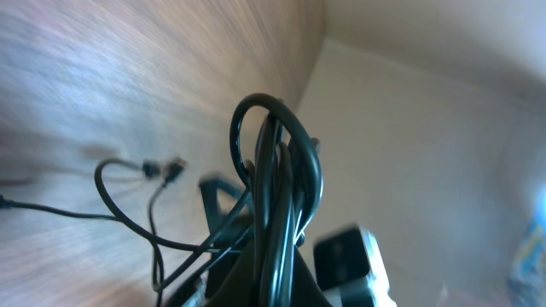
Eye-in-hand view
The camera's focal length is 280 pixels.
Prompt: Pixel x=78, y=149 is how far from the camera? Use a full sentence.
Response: From the viewpoint of this photo, pixel x=78, y=149 is 20.2cm away.

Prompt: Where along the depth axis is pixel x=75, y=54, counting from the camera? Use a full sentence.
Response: Seen from the camera, pixel x=75, y=54 lies at a depth of 17.4cm.

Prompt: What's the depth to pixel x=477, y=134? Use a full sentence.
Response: The depth of pixel x=477, y=134 is 84.5cm.

